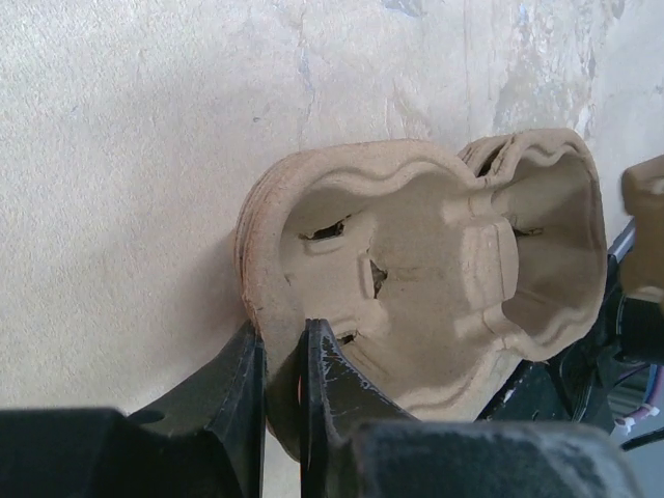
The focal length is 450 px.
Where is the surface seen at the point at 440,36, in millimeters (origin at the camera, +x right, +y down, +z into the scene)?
(62, -123, 261)

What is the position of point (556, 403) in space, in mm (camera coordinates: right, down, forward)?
(167, 115, 337)

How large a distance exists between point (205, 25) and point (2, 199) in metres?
0.10

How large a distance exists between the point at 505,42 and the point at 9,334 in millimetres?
316

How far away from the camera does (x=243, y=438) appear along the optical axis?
60 mm

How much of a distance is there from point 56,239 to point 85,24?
77mm

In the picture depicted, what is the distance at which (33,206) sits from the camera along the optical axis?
0.478ft

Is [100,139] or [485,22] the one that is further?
[485,22]

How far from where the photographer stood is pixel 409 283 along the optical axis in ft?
0.66

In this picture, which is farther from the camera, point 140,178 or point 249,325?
point 140,178

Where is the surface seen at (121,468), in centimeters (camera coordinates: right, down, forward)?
(-1.5, 1.6, 3.1)

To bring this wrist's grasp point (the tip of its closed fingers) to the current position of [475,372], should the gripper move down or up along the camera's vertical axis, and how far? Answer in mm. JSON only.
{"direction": "down", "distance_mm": 22}

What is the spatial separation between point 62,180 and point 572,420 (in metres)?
0.37

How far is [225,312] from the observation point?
18.7 cm

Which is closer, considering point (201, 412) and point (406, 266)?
point (201, 412)

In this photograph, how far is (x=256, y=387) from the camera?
8.8cm

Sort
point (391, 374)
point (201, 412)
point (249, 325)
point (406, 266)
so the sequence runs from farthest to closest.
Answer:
1. point (406, 266)
2. point (391, 374)
3. point (249, 325)
4. point (201, 412)

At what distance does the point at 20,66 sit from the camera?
0.14m

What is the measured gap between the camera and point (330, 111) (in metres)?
0.22

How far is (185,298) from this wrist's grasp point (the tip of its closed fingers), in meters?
0.05

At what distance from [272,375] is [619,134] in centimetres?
41.7

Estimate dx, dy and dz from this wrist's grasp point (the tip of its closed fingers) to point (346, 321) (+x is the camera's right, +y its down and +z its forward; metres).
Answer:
(0.020, 0.005, 0.047)

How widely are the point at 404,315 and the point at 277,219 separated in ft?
0.32

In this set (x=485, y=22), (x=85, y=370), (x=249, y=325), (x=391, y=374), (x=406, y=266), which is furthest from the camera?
(x=485, y=22)

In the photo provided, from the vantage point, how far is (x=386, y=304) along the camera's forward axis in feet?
0.67

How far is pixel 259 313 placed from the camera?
0.383 ft

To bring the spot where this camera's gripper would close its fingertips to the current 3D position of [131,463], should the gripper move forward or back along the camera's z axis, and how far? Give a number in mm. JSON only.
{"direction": "back", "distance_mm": 115}
